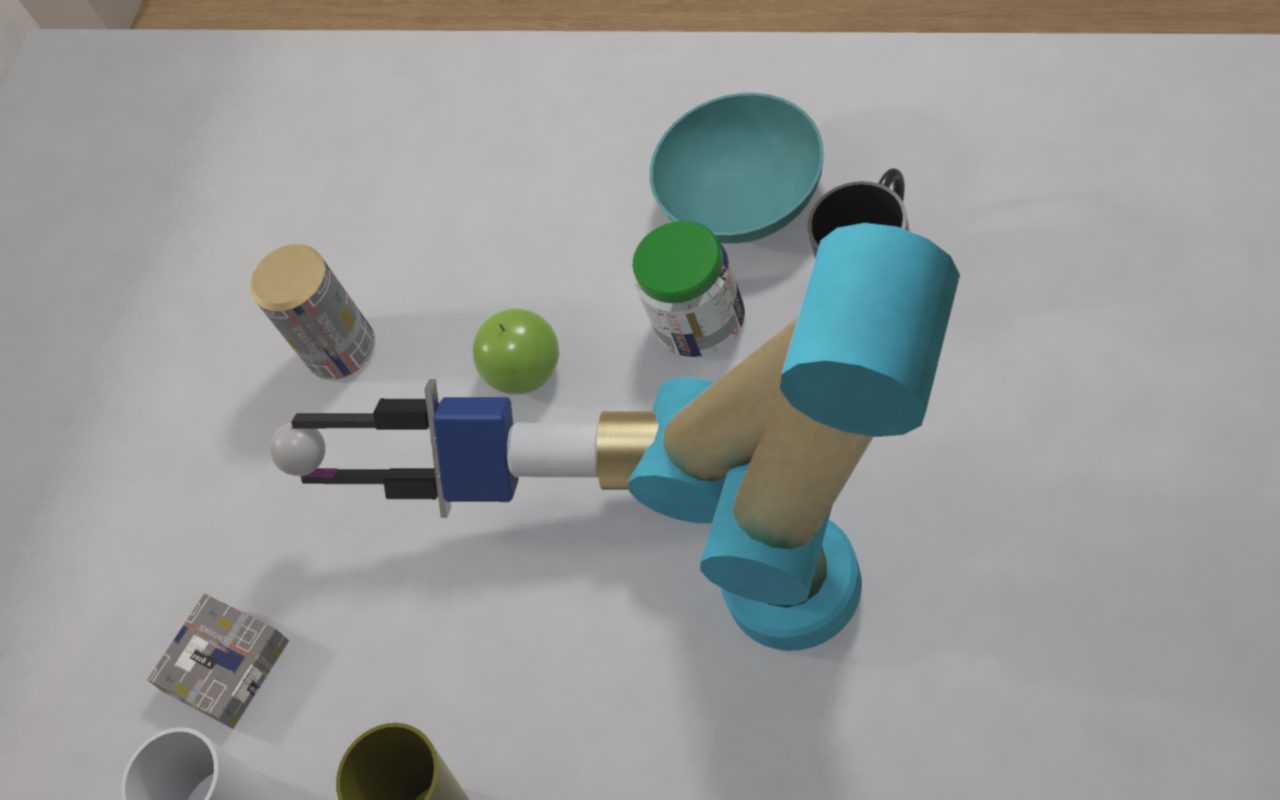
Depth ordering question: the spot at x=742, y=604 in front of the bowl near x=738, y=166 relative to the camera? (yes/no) Yes.
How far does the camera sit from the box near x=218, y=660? 4.3 feet.
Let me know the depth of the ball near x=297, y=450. 4.2 feet.
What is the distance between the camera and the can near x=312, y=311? 4.5 feet.
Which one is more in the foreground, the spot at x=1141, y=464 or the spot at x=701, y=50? The spot at x=1141, y=464.
